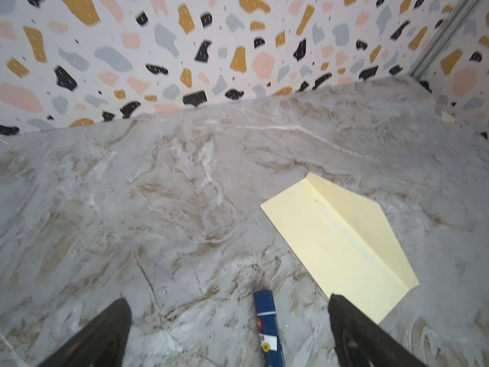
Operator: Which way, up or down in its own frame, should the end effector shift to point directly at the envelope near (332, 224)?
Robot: down
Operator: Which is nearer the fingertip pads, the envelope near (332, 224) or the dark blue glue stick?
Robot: the dark blue glue stick
